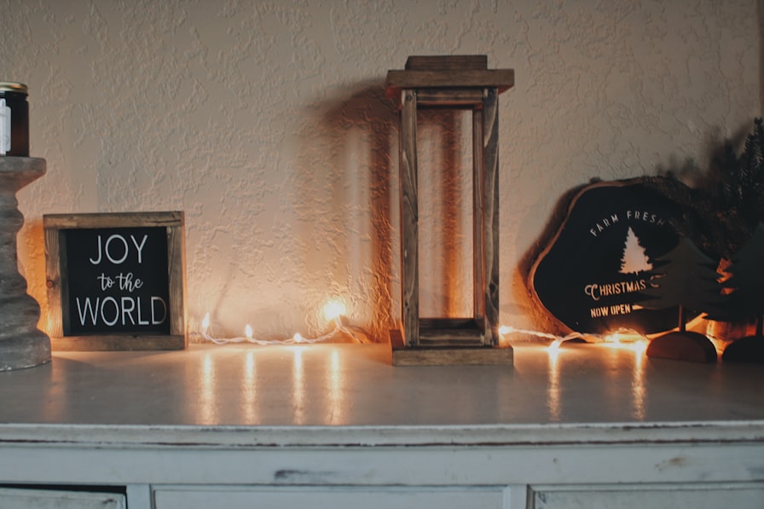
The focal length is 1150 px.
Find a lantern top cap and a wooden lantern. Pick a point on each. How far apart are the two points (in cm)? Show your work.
Lantern top cap: at (447, 74), depth ≈ 144.3 cm
Wooden lantern: at (483, 109), depth ≈ 145.7 cm
Difference across the image ≈ 6.3 cm
Depth difference = 145.7 - 144.3 = 1.4 cm
Total distance = sqrt(difference across the image^2 + depth difference^2) = sqrt(6.3^2 + 1.4^2) = 6.5 cm
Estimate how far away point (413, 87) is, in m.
1.45
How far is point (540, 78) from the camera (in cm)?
161.9
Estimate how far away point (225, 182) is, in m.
1.65
